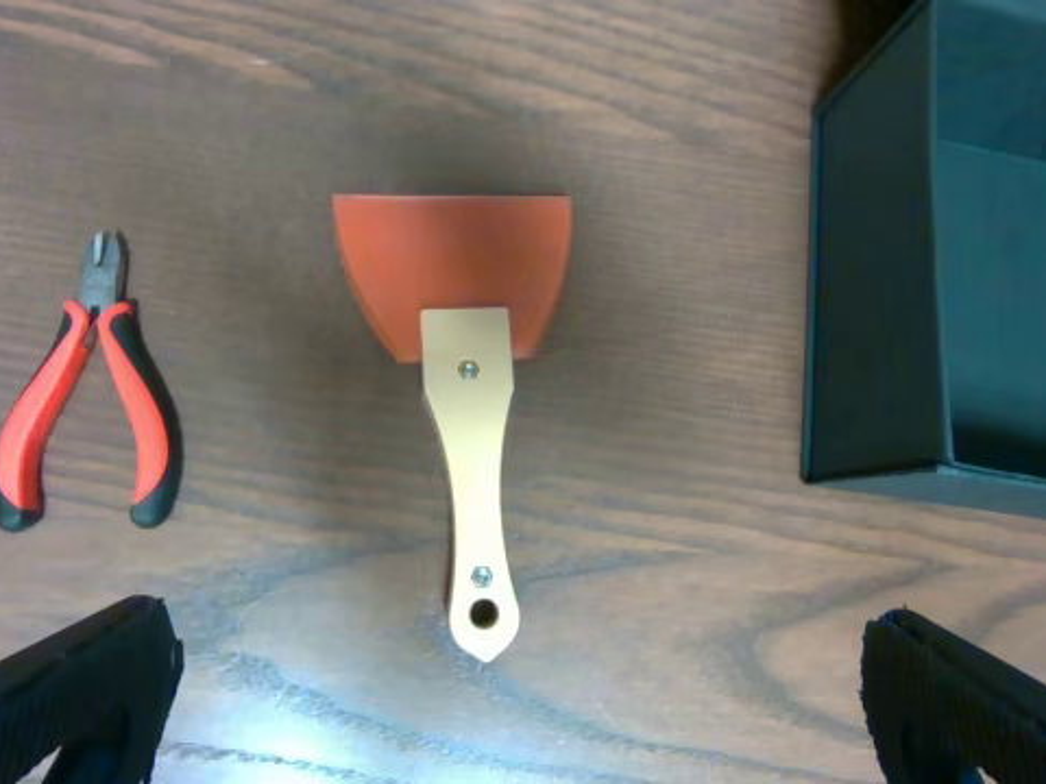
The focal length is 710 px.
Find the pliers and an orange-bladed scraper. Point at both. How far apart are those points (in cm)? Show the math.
Pliers: pixel (99, 305), depth ≈ 25.4 cm
Orange-bladed scraper: pixel (454, 258), depth ≈ 28.0 cm
Difference in the image plane ≈ 12.8 cm
Depth difference = 28.0 - 25.4 = 2.6 cm
Distance = √(difference in the image plane² + depth difference²) = √(12.8² + 2.6²) = 13.1 cm
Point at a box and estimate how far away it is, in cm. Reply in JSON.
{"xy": [1010, 366], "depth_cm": 32.1}
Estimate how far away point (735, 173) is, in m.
0.321
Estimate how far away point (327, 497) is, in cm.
26.3
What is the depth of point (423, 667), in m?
0.257
